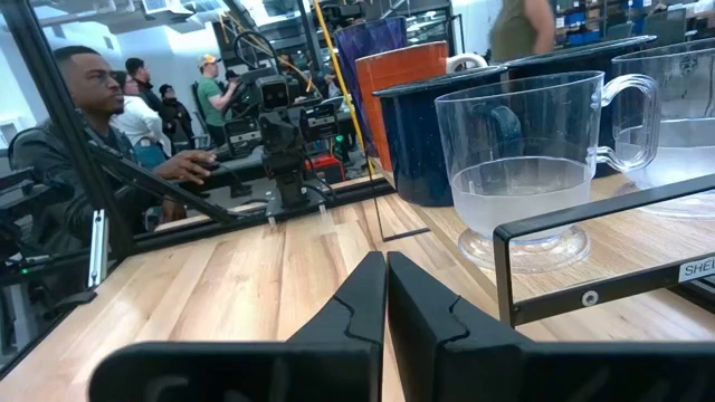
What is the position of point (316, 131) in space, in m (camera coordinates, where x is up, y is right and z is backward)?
(0.122, -0.070, -0.622)

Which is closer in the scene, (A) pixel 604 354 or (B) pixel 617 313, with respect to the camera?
(A) pixel 604 354

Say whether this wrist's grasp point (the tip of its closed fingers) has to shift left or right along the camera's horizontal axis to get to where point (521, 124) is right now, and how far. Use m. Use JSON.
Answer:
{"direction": "right", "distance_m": 0.061}

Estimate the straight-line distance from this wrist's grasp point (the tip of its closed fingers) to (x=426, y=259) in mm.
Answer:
404

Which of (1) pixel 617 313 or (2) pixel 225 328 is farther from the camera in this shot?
(2) pixel 225 328

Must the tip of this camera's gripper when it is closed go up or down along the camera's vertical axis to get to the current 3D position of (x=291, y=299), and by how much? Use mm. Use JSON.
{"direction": "down", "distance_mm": 107}

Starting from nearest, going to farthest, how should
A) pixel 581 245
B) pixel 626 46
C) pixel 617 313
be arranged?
pixel 581 245
pixel 626 46
pixel 617 313

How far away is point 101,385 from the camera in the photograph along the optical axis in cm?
3.6

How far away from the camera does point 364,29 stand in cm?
42.2

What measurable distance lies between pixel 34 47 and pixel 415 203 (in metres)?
0.732

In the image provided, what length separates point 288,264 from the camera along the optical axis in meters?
0.569

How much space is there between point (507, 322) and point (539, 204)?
54 mm

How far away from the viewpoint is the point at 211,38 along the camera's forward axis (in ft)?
13.288

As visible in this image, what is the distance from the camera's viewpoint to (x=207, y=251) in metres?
0.681

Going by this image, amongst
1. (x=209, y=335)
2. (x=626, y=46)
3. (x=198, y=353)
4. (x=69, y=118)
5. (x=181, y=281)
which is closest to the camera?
(x=198, y=353)

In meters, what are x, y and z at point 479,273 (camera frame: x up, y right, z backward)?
(-0.037, 0.064, -0.189)

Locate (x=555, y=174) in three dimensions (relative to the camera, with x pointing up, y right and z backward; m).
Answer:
(0.012, 0.088, -0.161)

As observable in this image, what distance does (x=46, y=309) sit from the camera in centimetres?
58.3

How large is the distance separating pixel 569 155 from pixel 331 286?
0.372 m

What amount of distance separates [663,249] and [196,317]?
0.486 m

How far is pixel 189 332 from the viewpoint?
1.456 feet

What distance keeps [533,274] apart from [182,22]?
15.945ft

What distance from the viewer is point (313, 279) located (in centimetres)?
50.8

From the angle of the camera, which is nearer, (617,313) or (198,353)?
(198,353)

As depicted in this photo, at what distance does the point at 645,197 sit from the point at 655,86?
2.18 inches

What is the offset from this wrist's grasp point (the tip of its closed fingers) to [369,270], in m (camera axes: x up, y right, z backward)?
(0.002, -0.008, 0.019)

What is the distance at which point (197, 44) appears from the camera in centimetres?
402.9
